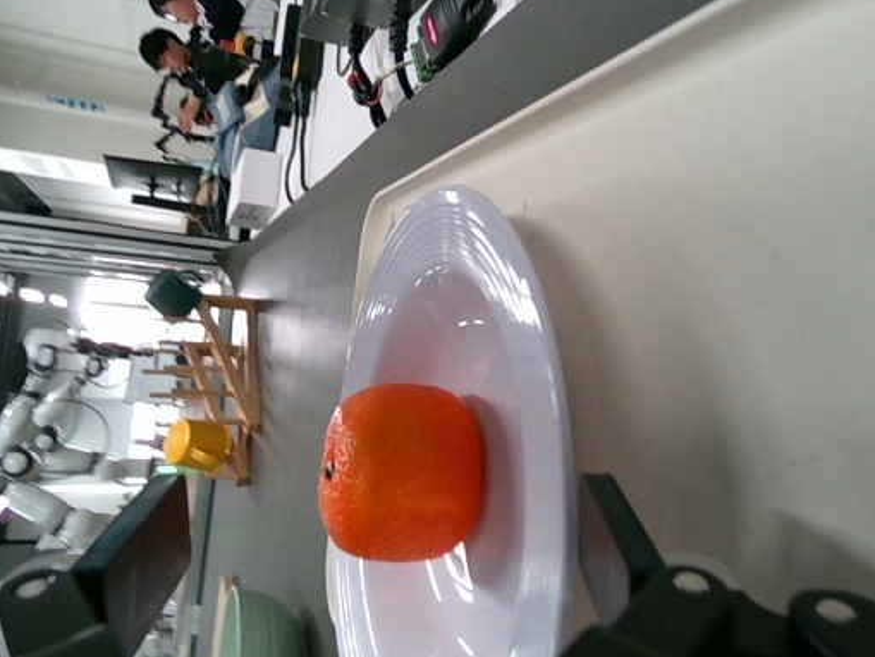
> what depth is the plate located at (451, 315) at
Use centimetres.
30.3 cm
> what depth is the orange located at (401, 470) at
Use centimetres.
24.1 cm
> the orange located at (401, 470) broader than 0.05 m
Yep
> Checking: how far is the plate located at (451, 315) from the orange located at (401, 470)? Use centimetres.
8.3 cm
